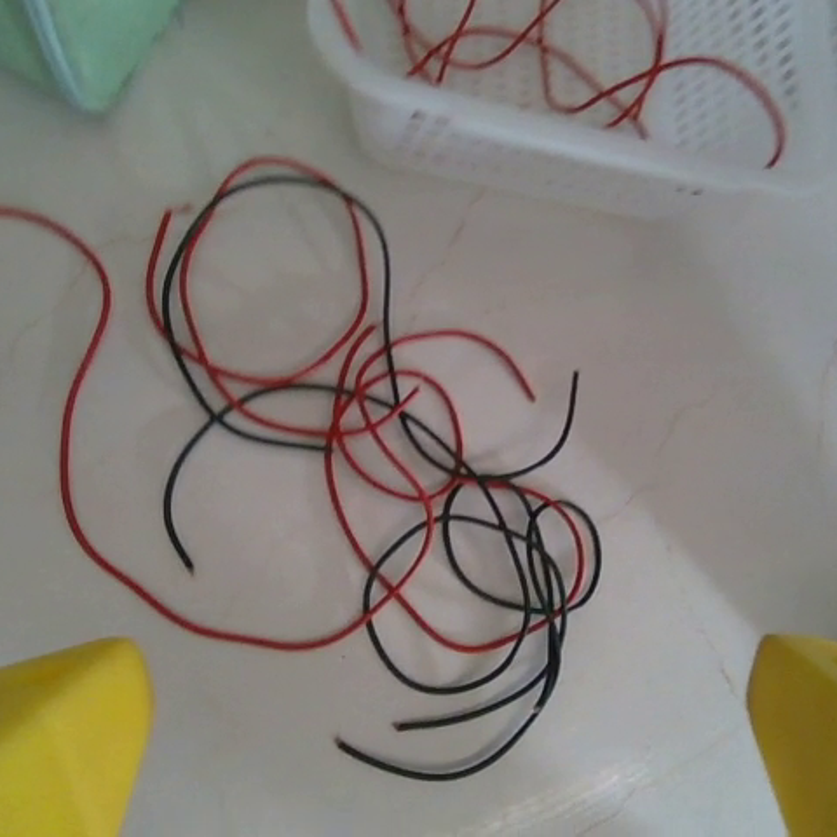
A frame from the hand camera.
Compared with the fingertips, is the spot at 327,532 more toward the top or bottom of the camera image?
The spot at 327,532 is nearer the top of the camera image than the fingertips.
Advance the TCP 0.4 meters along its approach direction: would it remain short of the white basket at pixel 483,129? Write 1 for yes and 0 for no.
0
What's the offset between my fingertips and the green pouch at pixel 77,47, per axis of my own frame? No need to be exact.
Go 0.15 meters left, 0.09 meters up and 0.25 meters forward.
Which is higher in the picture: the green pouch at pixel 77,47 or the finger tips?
In the picture, the green pouch at pixel 77,47 appears higher than the finger tips.
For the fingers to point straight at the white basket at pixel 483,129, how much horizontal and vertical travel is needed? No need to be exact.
I'd say 0.02 meters right and 0.06 meters up.
